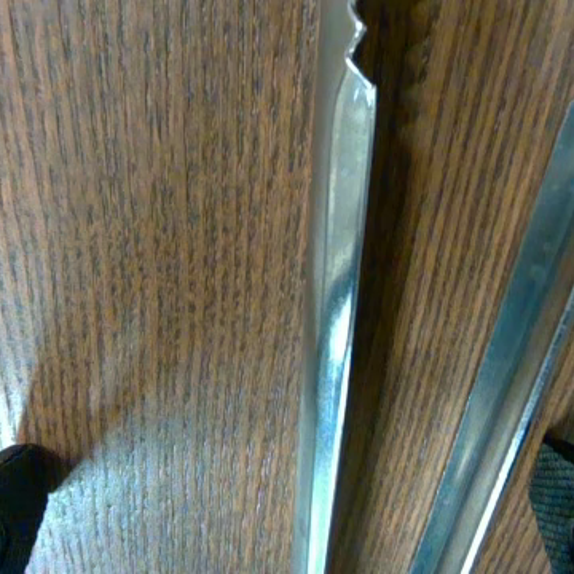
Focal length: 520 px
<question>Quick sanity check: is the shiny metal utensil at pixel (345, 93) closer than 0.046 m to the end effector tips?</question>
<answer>no</answer>
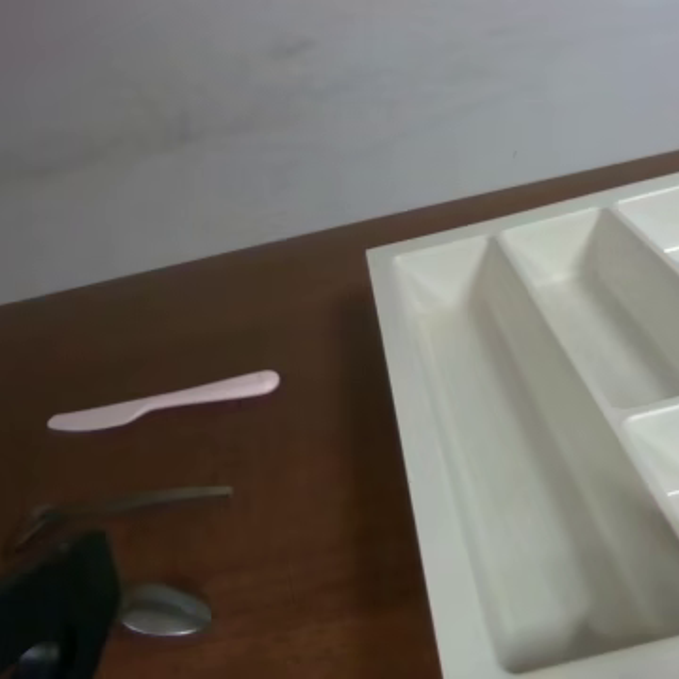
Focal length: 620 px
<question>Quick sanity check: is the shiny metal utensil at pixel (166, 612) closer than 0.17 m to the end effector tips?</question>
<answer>no</answer>
